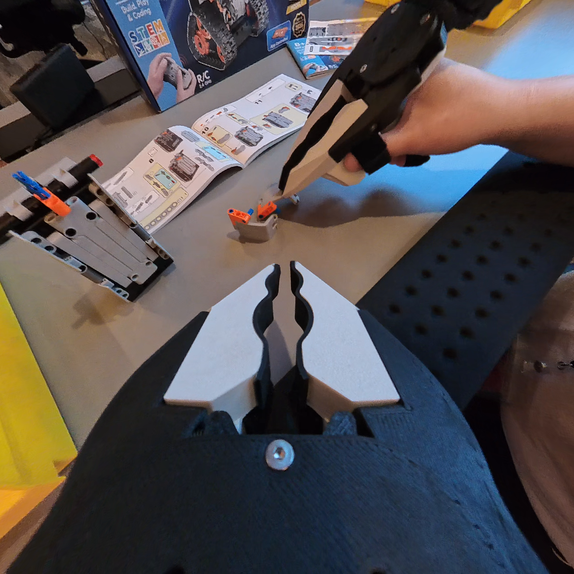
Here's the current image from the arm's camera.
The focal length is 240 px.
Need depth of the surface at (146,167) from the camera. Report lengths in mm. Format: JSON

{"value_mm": 312}

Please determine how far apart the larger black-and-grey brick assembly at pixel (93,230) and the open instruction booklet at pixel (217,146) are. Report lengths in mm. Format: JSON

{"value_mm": 224}

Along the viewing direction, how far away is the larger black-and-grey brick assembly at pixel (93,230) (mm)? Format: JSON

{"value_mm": 167}

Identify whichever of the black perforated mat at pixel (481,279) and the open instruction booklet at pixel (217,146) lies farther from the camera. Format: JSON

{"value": "open instruction booklet"}

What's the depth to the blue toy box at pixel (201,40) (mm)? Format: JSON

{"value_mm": 349}

